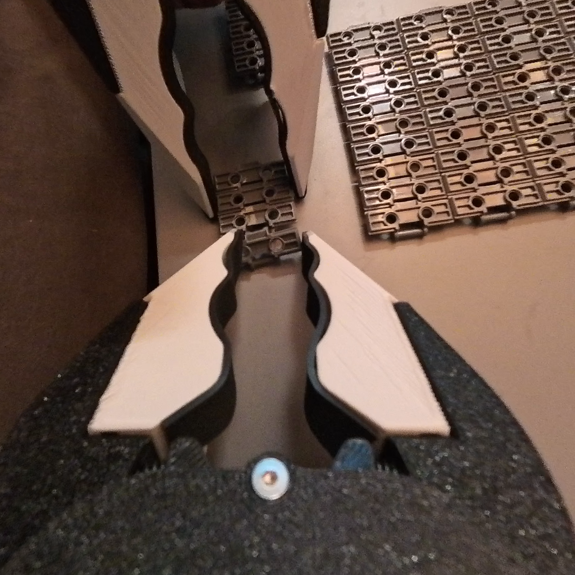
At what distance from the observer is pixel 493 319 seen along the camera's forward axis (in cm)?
14.8

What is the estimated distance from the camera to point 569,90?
158 millimetres

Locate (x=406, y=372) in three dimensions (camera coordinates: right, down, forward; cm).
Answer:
(2.6, 1.9, 7.6)

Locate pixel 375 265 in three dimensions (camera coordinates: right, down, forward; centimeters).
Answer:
(4.1, -1.1, 15.7)

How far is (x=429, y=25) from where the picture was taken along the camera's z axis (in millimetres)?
173

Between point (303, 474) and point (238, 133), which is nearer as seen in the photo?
point (303, 474)

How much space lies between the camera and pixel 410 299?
153 mm

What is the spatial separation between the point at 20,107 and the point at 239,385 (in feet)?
0.554

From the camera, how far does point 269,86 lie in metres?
0.126

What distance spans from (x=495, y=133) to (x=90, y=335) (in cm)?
20.9

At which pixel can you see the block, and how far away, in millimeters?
(255, 195), 163 millimeters

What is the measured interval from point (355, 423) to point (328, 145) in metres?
0.144

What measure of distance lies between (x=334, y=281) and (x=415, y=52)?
0.487 ft

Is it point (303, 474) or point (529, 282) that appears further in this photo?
point (529, 282)

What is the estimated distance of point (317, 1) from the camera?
11.2cm

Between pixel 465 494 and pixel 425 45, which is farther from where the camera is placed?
pixel 425 45

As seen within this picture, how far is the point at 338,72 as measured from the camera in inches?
6.78

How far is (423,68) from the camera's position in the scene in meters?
0.167
